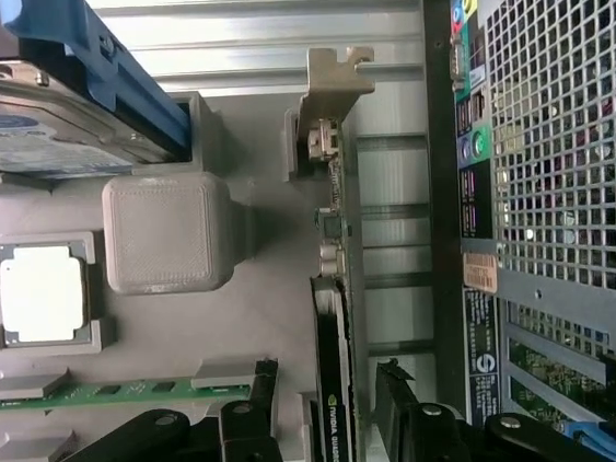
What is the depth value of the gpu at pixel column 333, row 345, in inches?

Depth: 6.6in.

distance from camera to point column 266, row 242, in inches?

That's 9.6in.

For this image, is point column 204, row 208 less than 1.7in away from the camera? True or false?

False.

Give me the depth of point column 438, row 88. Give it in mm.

It's about 233mm away.

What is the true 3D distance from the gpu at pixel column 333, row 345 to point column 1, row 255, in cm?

It comes to 18.8cm.

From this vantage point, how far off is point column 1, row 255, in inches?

9.0in.

